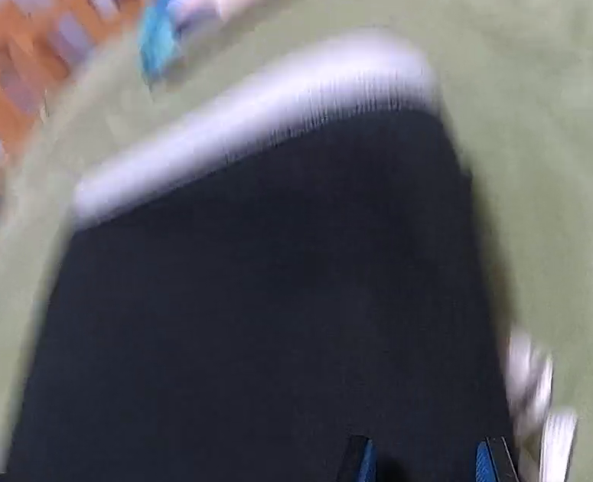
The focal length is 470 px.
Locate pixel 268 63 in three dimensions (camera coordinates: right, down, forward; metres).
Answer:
(-0.039, -0.196, 0.497)

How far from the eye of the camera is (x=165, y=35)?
2.102ft

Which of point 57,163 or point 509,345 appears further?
point 57,163

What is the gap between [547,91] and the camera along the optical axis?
0.258 metres

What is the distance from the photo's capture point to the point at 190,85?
592 millimetres

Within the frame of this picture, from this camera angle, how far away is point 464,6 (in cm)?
38.7

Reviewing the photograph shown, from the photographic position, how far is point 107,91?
2.919 feet

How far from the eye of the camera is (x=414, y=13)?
0.421 m

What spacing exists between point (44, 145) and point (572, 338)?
3.661 ft

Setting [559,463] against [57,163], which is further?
[57,163]

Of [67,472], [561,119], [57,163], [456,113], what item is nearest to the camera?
[67,472]

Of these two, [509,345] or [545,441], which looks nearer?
[545,441]

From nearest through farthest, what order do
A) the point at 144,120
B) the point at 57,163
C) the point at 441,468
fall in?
the point at 441,468 → the point at 144,120 → the point at 57,163

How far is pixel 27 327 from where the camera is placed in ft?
1.471

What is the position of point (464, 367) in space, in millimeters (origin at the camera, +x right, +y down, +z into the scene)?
(54, 41, 142)

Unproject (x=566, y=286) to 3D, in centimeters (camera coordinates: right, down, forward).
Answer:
(11.3, 1.6, 17.4)

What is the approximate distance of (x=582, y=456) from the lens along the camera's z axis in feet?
0.428

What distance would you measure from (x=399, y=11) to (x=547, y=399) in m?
0.416

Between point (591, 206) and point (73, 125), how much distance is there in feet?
3.136

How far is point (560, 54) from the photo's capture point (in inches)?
10.91

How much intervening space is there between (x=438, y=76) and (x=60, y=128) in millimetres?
934

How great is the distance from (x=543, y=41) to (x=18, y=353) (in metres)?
0.554

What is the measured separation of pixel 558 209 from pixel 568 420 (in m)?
0.105
